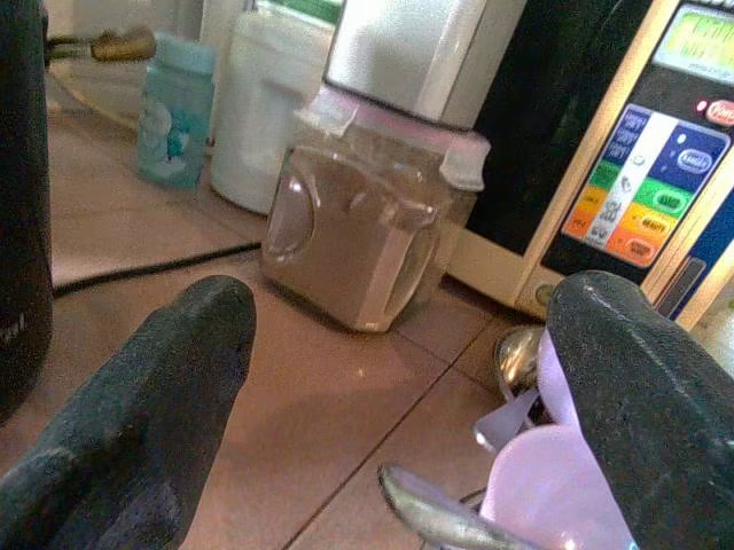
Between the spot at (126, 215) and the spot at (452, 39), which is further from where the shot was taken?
Seen from the camera, of the spot at (452, 39) and the spot at (126, 215) the further one is the spot at (126, 215).
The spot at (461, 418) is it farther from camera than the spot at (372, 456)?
Yep.
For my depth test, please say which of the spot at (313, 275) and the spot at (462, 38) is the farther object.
Between the spot at (313, 275) and the spot at (462, 38), the more distant from the lens is the spot at (313, 275).
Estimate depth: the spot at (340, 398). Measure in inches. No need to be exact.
The picture puts the spot at (340, 398) at a depth of 10 inches.
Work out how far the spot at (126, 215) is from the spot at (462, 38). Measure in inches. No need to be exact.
The spot at (126, 215) and the spot at (462, 38) are 11 inches apart.
